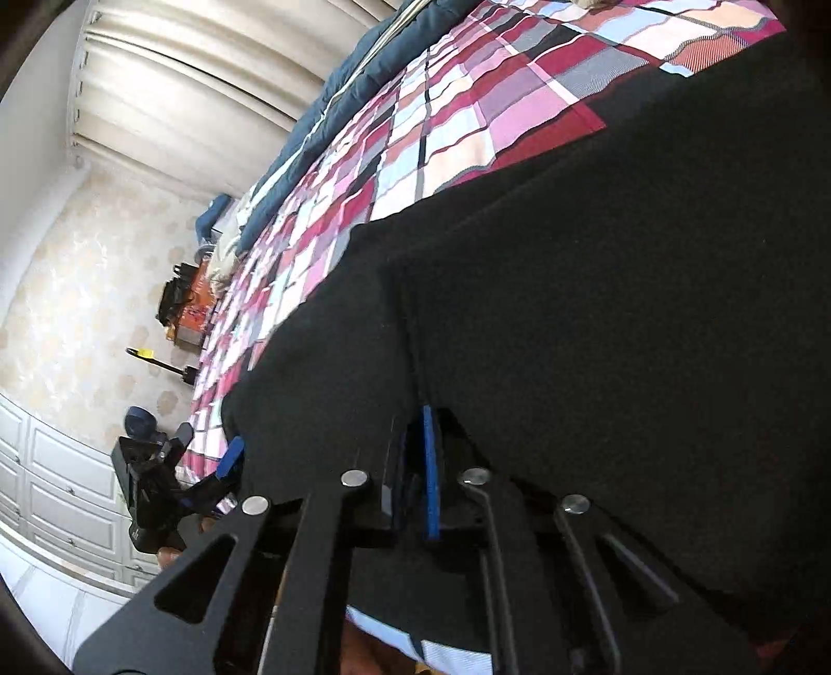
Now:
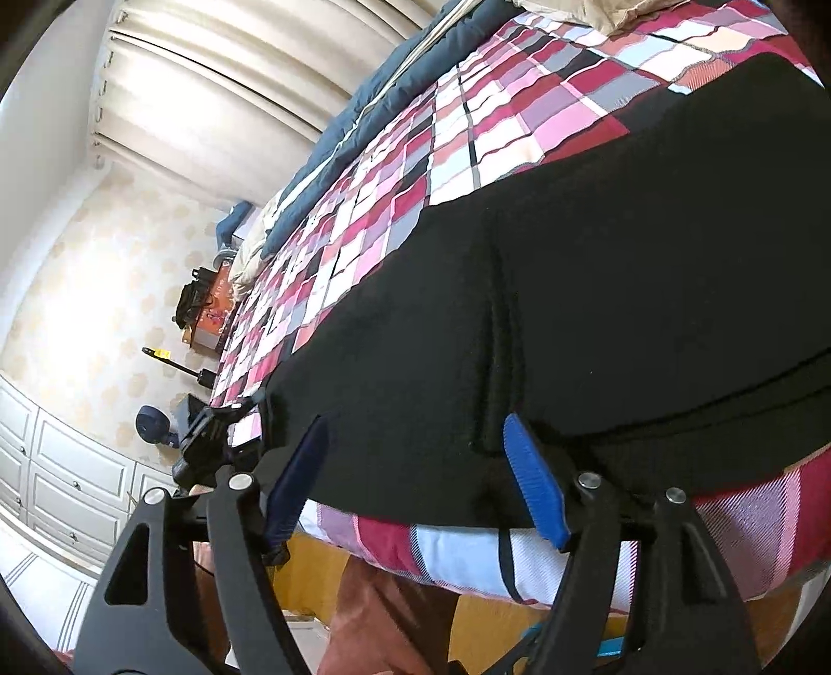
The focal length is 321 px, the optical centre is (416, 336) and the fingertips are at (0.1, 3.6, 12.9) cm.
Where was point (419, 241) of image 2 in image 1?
[348, 265]
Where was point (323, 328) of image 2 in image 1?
[264, 356]
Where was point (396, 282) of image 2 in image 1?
[323, 314]
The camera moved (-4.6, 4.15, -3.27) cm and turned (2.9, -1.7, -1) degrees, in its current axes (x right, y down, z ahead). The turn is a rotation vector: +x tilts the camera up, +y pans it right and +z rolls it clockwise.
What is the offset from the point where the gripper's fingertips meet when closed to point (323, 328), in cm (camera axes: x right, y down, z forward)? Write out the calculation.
In image 1: (264, 356)
Lens distortion: too large to triangulate
Estimated depth ≈ 33.0 cm
Right of the camera ≈ -9.9 cm
Down from the camera ≈ -0.8 cm
Offset = (right, down, depth) − fingertips = (-9.9, -0.8, 33.0) − (0.1, 3.6, 12.9) = (-10.0, -4.4, 20.1) cm
Between the fingers? no
